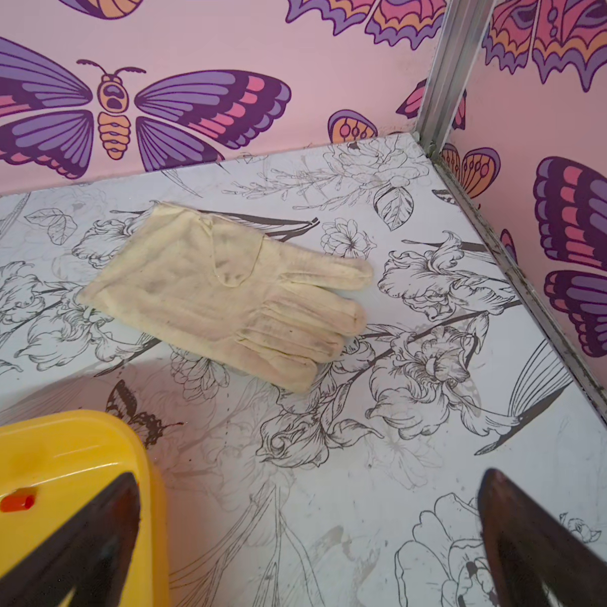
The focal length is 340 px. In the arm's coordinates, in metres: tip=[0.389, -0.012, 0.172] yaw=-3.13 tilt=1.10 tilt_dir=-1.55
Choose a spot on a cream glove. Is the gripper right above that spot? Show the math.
Cream glove: at (228, 294)
Spot straight below the gripper: (311, 535)
Gap right in the image ~ -0.076 m
Gap up in the image ~ 0.175 m
Image right, in the arm's axes = (cos(yaw), sin(yaw)) = (cos(-3.13), sin(-3.13)) = (-1.000, -0.012)
Image up, in the arm's axes = (-sin(yaw), cos(yaw)) = (0.012, -1.000)
Move = gap right * image right + gap up * image up = -0.076 * (-1.000, -0.012) + 0.175 * (0.012, -1.000) = (0.078, -0.174) m
Goal = tip + move = (0.389, -0.012) + (0.078, -0.174) = (0.467, -0.186) m
Length of the move = sqrt(0.078**2 + (-0.174)**2) = 0.191 m
Lined up (within 0.02 m)? 0.191 >= 0.02, so no
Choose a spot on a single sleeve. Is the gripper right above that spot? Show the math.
Single sleeve: at (16, 501)
Spot straight below the gripper: (311, 535)
Gap right in the image ~ -0.193 m
Gap up in the image ~ 0.015 m
Image right, in the arm's axes = (cos(yaw), sin(yaw)) = (cos(-3.13), sin(-3.13)) = (-1.000, -0.012)
Image up, in the arm's axes = (-sin(yaw), cos(yaw)) = (0.012, -1.000)
Move = gap right * image right + gap up * image up = -0.193 * (-1.000, -0.012) + 0.015 * (0.012, -1.000) = (0.193, -0.013) m
Goal = tip + move = (0.389, -0.012) + (0.193, -0.013) = (0.582, -0.025) m
Length of the move = sqrt(0.193**2 + (-0.013)**2) = 0.193 m
Lined up (within 0.02 m)? 0.193 >= 0.02, so no
